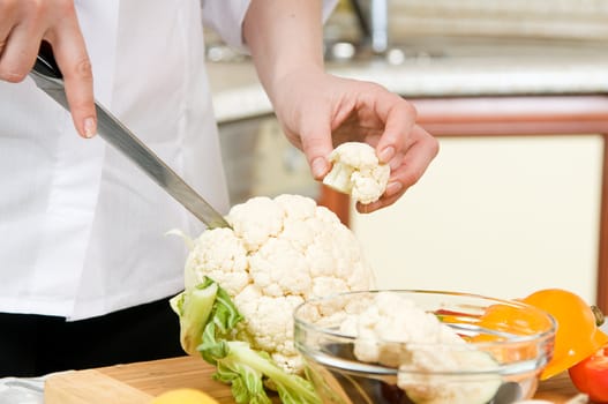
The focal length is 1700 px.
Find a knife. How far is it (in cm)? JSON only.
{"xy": [127, 142], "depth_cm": 127.4}
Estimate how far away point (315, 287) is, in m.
1.304
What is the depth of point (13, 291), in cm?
143.7
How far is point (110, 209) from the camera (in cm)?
148.2
